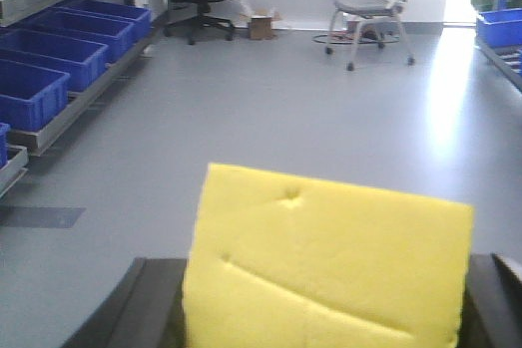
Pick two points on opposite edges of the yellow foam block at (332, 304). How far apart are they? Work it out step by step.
Actual size ~ 5.2 cm
Opposite edges: (184, 285), (458, 321)
Apparent size = sqrt((458 - 184)**2 + (321 - 285)**2) = 276 px
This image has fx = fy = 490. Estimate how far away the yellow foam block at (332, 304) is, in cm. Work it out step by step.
Depth = focal length * actual size / apparent size = 490 * 5.2 / 276 = 9.2 cm
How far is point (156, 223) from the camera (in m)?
1.908
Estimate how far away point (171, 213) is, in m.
1.971
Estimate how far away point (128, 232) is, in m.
1.846
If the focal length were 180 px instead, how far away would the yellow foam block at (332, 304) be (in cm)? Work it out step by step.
Depth = focal length * actual size / apparent size = 180 * 5.2 / 276 = 3.4 cm
